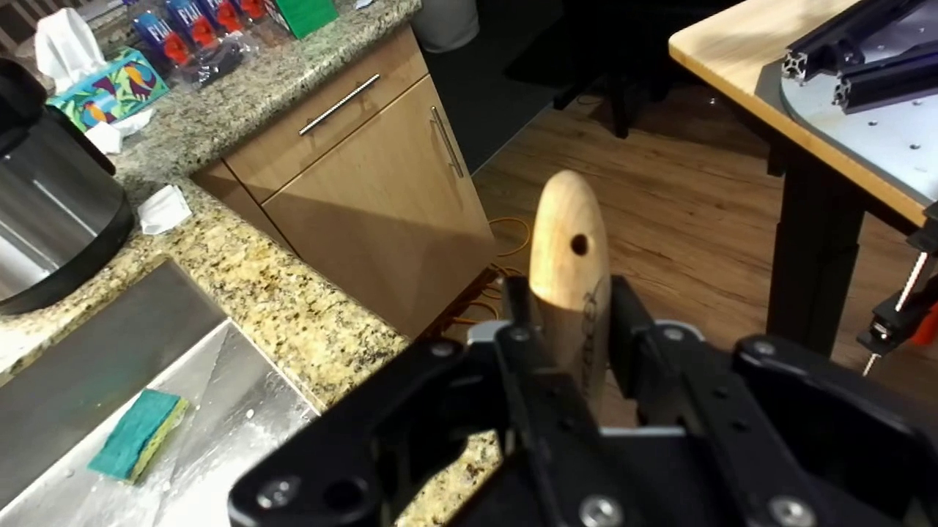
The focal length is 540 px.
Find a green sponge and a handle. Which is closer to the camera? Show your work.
Green sponge: pixel (151, 418), depth ≈ 69.6 cm
Handle: pixel (324, 116), depth ≈ 101.4 cm
Depths: 69.6 < 101.4
Closer to the camera: green sponge
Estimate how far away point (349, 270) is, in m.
1.22
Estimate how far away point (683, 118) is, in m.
1.88
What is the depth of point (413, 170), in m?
1.24
